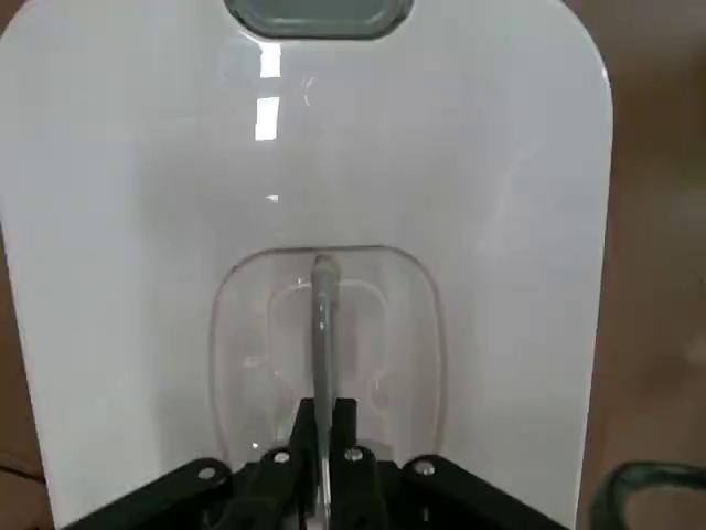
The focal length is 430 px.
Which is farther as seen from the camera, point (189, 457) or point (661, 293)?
point (661, 293)

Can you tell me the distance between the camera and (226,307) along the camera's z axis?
163 millimetres

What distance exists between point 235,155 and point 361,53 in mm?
56

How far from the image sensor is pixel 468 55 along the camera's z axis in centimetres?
15.0

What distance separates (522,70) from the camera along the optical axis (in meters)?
0.152

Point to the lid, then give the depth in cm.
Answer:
(463, 220), 16.2 cm

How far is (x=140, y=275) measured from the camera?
6.04 inches

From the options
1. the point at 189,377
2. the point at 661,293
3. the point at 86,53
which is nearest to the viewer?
the point at 86,53

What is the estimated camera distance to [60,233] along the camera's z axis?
0.145 metres

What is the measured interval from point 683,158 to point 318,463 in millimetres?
582

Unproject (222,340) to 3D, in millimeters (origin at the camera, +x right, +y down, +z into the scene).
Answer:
(-51, 28, 163)

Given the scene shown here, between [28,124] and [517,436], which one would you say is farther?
[517,436]

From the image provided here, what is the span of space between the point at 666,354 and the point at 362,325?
589 millimetres

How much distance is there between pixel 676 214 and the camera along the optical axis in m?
0.522

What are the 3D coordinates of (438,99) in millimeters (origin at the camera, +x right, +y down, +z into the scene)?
(30, -59, 151)

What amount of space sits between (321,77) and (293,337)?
0.094 meters

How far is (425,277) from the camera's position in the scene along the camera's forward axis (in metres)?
0.168

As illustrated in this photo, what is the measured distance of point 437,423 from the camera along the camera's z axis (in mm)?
176
